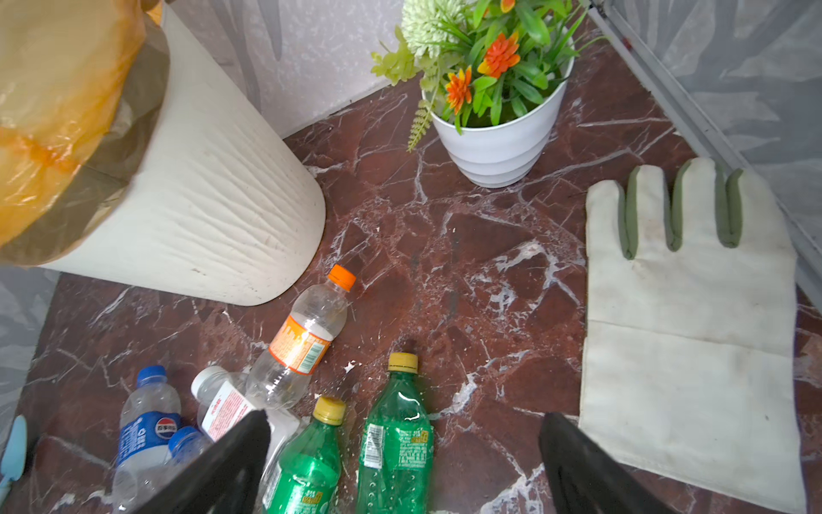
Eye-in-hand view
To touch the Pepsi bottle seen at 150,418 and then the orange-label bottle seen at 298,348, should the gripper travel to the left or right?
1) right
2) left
1
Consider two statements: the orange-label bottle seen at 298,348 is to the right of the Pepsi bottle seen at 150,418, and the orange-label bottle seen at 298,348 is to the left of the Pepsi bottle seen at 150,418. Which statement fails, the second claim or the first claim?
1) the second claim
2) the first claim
1
